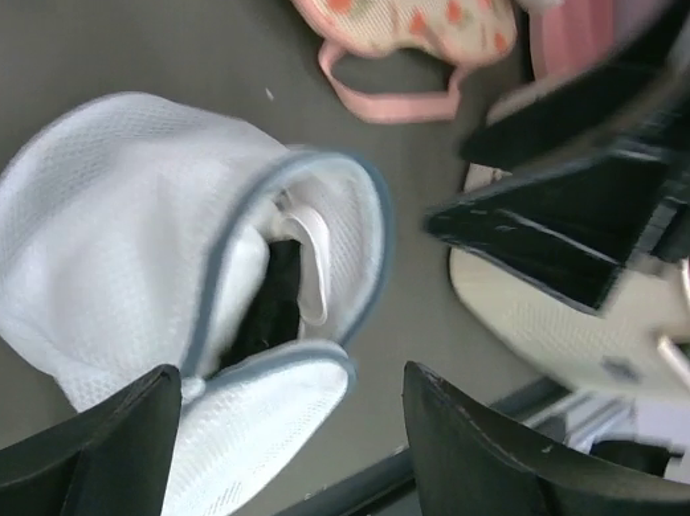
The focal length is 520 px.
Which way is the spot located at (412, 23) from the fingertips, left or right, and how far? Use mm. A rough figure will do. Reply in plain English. For the spot located at (412, 23): 93 millimetres right.
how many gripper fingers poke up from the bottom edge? two
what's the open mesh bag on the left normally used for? holding clothes in the wash
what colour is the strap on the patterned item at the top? pink
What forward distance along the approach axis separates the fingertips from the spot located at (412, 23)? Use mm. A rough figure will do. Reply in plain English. Still 343 millimetres.
